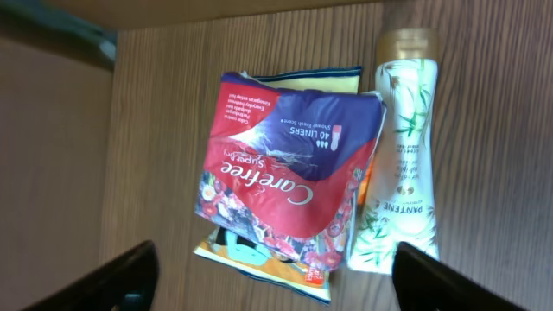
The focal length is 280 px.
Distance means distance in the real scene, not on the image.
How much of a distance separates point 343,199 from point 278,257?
9.7 cm

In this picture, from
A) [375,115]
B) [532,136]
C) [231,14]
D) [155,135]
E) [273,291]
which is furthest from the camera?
[155,135]

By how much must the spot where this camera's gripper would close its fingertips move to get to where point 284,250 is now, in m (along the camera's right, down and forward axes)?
(0.008, 0.035, 0.110)

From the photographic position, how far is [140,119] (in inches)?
15.55

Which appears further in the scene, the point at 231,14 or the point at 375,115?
the point at 231,14

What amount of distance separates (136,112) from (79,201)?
0.15 meters

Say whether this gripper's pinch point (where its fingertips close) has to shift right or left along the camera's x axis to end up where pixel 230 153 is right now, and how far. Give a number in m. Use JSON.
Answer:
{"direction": "left", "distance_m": 0.034}

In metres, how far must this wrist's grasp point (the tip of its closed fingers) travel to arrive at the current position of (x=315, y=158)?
0.11

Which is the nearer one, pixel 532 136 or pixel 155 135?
pixel 532 136

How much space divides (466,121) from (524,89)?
4.7 centimetres

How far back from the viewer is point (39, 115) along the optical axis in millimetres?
348

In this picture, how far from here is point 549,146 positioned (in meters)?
0.22

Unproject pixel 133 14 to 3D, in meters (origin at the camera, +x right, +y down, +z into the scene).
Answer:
(-0.186, -0.185, 0.367)

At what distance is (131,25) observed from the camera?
39.5 cm

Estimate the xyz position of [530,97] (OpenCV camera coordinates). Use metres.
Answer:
(0.209, -0.046, 0.226)

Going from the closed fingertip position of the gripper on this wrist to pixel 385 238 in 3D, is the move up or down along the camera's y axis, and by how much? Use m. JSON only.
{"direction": "down", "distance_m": 0.037}

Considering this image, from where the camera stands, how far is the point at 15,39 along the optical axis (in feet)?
1.06

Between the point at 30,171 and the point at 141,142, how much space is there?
131 mm

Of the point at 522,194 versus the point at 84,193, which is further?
the point at 84,193

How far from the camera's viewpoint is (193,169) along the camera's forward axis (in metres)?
0.36

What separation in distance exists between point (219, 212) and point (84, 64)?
33.2 centimetres

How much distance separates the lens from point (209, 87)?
350 mm

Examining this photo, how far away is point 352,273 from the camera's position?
10.90 inches

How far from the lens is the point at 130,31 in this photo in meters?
0.41

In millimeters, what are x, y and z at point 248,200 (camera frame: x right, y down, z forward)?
(-19, 35, 212)

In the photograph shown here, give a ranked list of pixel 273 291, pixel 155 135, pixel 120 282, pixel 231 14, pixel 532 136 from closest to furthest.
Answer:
1. pixel 120 282
2. pixel 532 136
3. pixel 273 291
4. pixel 231 14
5. pixel 155 135

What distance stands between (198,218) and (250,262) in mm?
115
